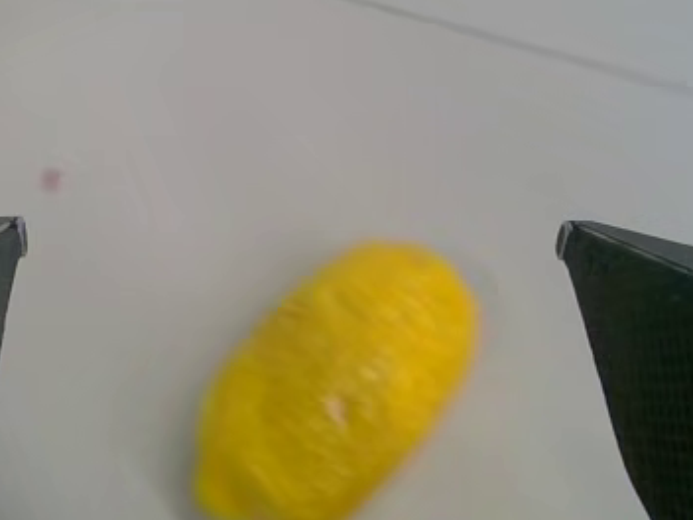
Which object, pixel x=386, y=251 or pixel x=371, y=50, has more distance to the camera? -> Pixel x=371, y=50 is farther.
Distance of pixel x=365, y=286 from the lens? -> Pixel x=365, y=286 sits about 177 millimeters away.
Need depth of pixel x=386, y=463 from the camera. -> That's 167 millimeters.
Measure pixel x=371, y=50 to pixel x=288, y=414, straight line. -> ~153 millimeters
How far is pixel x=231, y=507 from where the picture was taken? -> I'd say 163 millimeters.
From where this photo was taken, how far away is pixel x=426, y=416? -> About 173 millimeters.
